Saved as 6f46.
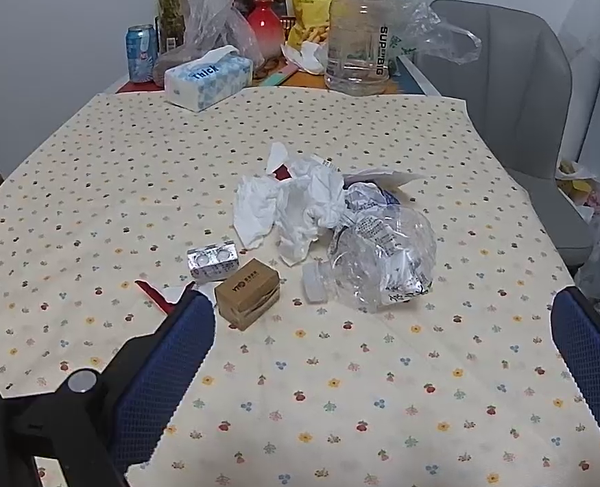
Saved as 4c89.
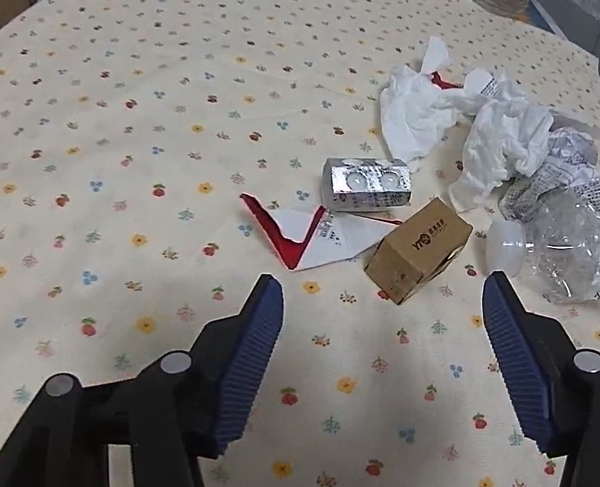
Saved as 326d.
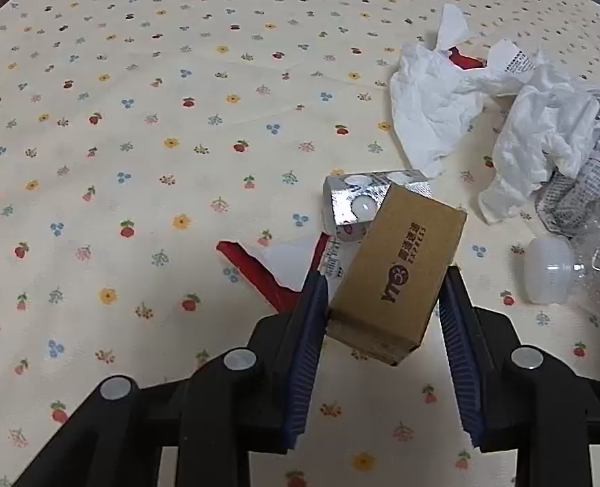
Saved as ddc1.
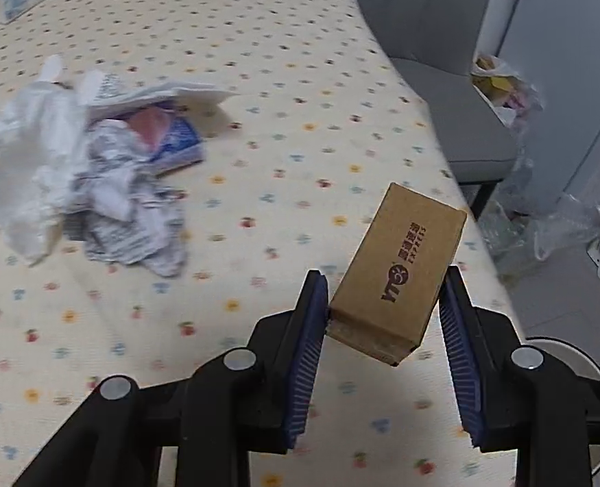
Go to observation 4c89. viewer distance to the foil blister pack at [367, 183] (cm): 21.3
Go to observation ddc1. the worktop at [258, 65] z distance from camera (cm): 34.7
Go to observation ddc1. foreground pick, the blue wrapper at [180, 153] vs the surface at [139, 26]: blue wrapper at [180, 153]
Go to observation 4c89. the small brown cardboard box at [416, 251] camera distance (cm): 19.0
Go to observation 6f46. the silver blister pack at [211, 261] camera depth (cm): 34.5
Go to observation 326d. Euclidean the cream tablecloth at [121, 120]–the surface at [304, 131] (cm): 10.6
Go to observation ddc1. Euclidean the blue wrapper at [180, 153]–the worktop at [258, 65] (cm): 14.4
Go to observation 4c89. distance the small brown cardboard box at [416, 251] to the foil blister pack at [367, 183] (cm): 4.6
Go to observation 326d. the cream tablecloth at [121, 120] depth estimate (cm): 21.8
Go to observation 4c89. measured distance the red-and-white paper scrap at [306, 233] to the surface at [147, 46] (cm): 21.5
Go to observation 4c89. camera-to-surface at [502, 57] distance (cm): 41.7
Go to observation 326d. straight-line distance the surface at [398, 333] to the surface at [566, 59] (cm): 37.1
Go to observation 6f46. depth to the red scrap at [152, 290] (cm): 33.1
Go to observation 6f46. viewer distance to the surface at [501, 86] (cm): 102.6
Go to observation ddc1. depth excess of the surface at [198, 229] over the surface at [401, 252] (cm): 12.3
